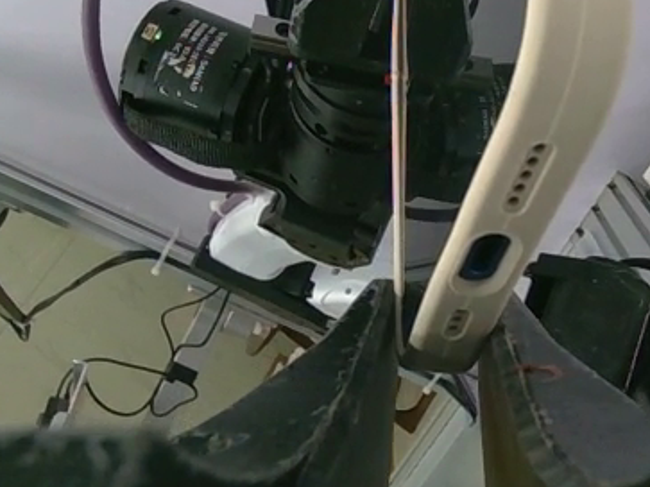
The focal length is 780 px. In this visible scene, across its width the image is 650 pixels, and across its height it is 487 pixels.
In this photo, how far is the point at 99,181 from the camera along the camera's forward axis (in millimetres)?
808

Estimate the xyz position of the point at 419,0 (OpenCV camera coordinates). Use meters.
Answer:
(0.026, -0.067, 0.209)

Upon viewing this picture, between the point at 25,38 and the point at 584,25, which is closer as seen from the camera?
the point at 584,25

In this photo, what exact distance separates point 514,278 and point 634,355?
391 mm

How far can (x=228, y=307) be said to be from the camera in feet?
2.626

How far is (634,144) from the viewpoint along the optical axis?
75.0cm

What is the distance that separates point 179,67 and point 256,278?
352mm

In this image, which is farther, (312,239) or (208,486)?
(312,239)

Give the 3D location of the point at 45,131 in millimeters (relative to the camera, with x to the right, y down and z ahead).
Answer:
(-264, -109, 790)

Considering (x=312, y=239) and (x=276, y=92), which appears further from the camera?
(x=312, y=239)

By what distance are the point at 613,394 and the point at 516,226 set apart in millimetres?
23

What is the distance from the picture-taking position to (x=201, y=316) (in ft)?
2.658

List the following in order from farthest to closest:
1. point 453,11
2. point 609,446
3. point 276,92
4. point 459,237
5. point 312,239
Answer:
1. point 312,239
2. point 276,92
3. point 453,11
4. point 459,237
5. point 609,446

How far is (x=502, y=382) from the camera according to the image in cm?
9.8

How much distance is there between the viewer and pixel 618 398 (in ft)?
0.279

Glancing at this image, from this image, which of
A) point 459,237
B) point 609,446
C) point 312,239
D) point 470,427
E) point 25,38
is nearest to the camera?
point 609,446

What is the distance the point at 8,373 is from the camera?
129.26 inches

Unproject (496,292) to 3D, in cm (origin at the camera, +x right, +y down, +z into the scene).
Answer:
(2.4, 0.7, 10.6)

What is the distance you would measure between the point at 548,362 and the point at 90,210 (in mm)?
755

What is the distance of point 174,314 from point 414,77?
617 millimetres

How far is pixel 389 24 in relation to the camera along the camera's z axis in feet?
0.725

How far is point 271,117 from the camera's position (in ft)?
1.076

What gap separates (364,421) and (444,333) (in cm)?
3.4
